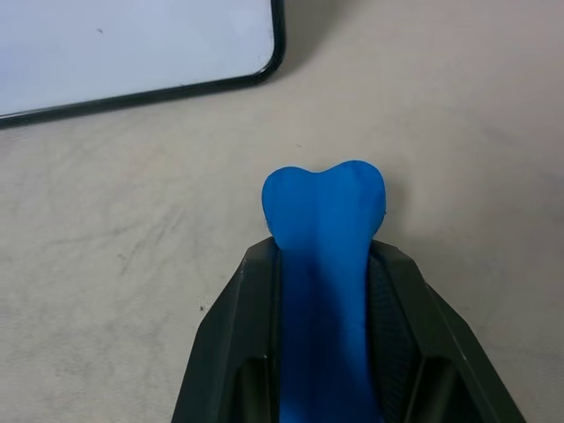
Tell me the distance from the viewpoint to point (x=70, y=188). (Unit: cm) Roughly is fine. The depth is 12 cm.
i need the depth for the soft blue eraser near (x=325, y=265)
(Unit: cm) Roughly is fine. About 8 cm.
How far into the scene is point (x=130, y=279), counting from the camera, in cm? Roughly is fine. Approximately 11 cm.
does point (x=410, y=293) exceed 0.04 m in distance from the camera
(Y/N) Y
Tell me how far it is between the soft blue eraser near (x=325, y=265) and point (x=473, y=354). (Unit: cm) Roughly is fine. approx 4 cm
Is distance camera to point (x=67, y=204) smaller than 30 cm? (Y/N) Y
